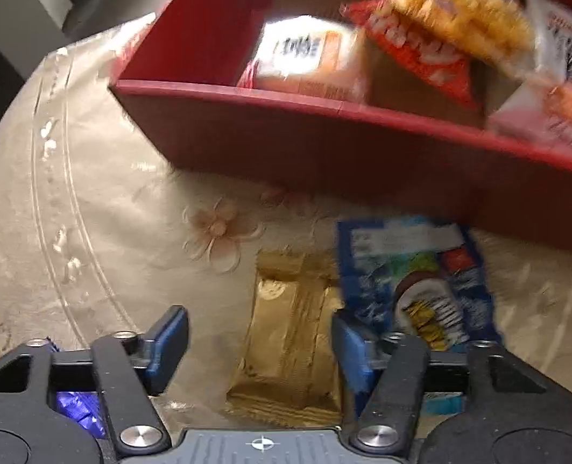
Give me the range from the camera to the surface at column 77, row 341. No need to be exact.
~0.19 m.
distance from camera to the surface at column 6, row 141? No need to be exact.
~0.26 m.
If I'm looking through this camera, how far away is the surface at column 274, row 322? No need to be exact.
~0.17 m.
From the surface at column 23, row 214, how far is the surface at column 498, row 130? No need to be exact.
~0.28 m.
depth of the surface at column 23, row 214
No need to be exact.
~0.23 m.
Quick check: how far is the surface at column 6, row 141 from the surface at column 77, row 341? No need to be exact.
~0.19 m.
